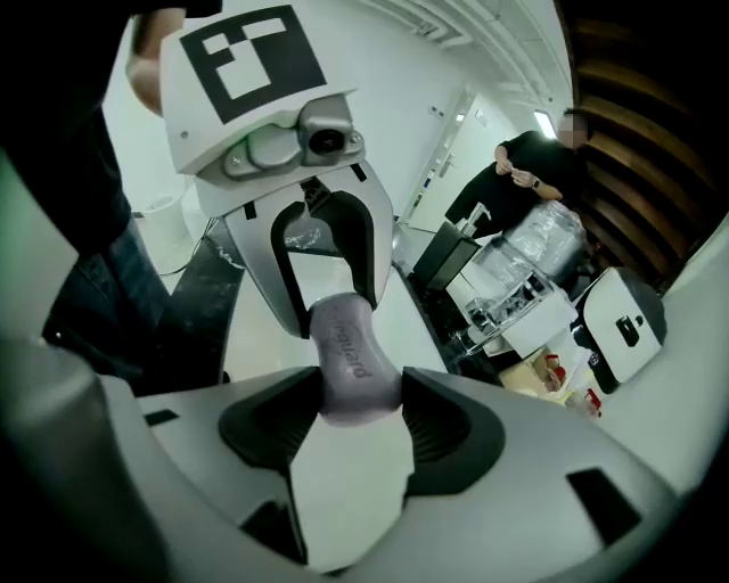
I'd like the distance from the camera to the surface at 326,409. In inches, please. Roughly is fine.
3 inches
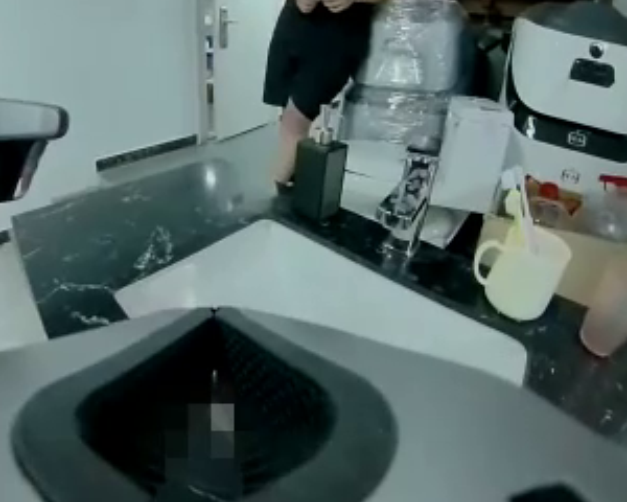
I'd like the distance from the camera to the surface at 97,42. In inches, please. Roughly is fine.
54 inches
